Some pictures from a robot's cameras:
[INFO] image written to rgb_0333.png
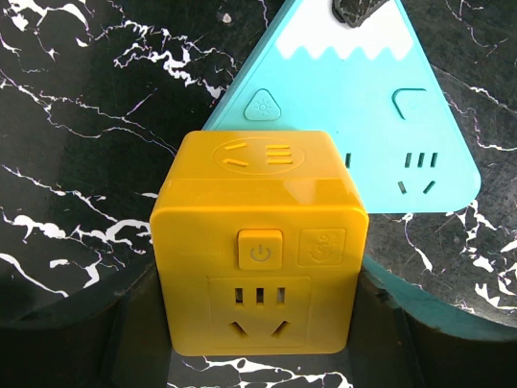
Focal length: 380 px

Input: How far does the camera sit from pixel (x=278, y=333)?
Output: 11.8 centimeters
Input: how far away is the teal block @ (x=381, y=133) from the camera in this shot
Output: 16.8 centimeters
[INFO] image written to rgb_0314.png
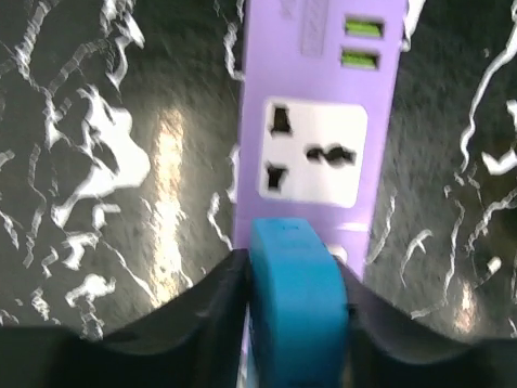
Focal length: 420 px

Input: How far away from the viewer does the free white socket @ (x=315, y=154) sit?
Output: 13.6 centimeters
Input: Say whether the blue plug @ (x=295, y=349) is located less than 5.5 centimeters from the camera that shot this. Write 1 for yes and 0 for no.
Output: 0
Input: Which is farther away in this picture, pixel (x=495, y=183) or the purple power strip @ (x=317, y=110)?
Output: pixel (x=495, y=183)
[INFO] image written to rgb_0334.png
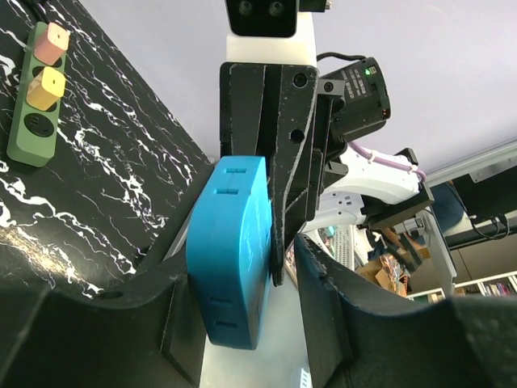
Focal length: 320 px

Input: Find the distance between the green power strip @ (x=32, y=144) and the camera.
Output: 41.3 centimeters
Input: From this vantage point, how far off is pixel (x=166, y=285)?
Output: 8.0 centimeters
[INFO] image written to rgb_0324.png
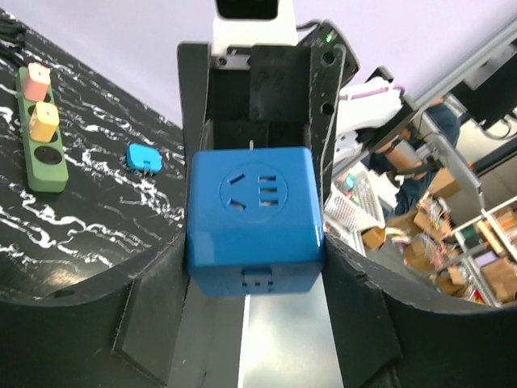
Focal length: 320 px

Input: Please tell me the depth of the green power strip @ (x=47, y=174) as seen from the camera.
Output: 46.0 centimeters
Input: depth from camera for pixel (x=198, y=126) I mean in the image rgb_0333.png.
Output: 20.5 centimeters
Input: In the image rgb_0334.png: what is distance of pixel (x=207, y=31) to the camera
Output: 66.8 centimeters
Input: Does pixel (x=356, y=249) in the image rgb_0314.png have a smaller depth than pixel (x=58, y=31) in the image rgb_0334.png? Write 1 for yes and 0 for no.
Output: 1
